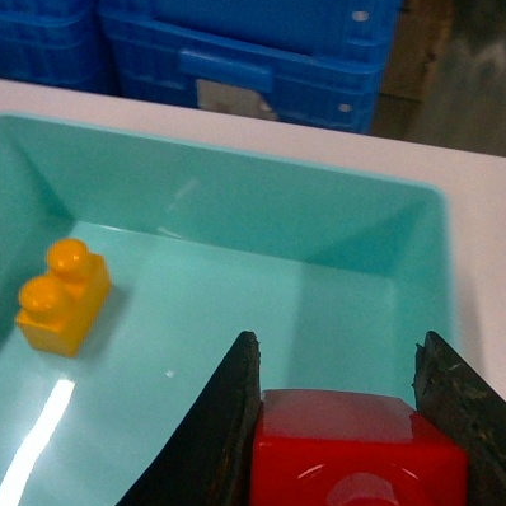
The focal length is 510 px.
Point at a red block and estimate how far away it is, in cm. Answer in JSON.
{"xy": [337, 455], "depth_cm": 7.1}
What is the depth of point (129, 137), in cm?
34.7
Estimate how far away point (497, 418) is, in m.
0.073
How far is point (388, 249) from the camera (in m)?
0.384
